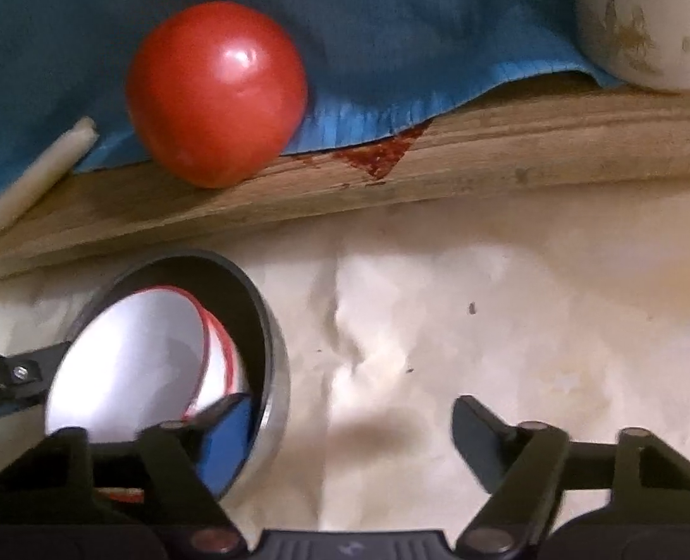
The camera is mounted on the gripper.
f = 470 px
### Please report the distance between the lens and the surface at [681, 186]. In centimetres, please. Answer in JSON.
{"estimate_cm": 14.1}

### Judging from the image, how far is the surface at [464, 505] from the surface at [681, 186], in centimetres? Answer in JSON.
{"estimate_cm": 14.5}

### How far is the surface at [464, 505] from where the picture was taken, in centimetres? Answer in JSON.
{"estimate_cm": 15.3}

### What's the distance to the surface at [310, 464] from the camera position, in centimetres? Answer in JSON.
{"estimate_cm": 17.9}

